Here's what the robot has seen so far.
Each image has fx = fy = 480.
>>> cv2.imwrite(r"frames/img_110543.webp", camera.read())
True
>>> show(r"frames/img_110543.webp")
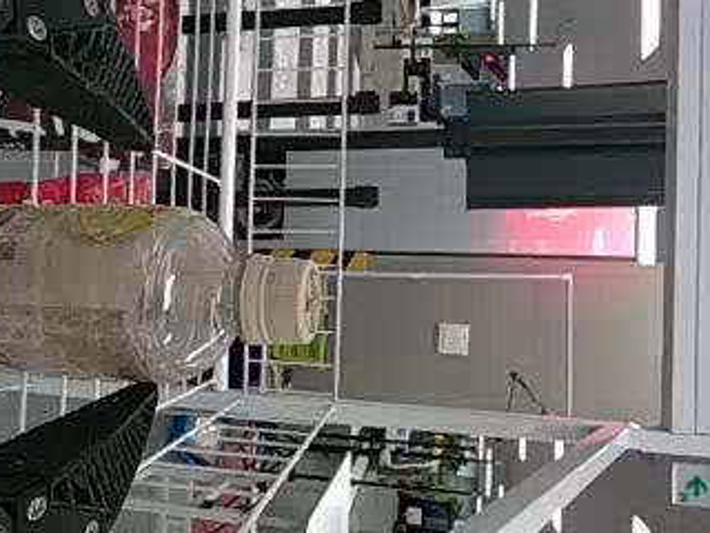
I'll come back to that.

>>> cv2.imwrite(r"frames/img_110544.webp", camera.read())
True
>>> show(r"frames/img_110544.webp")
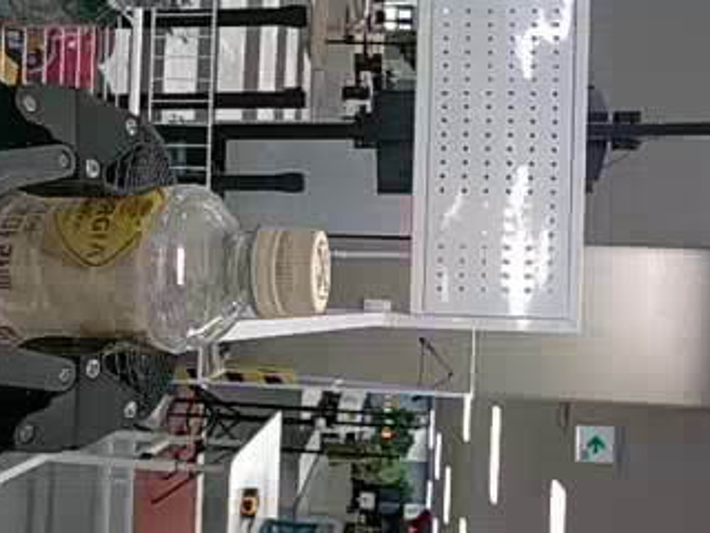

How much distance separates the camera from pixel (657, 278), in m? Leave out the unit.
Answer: 2.11
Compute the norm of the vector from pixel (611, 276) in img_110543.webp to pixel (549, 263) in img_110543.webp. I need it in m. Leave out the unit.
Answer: 0.23
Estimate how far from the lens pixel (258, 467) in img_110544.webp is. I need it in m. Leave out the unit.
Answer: 1.57
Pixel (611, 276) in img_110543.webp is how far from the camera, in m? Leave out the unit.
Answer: 1.87
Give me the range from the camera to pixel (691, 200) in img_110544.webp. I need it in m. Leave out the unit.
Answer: 2.35
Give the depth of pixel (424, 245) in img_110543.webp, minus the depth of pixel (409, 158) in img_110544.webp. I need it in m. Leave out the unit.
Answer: 0.52
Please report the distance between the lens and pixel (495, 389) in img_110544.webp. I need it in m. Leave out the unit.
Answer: 2.14
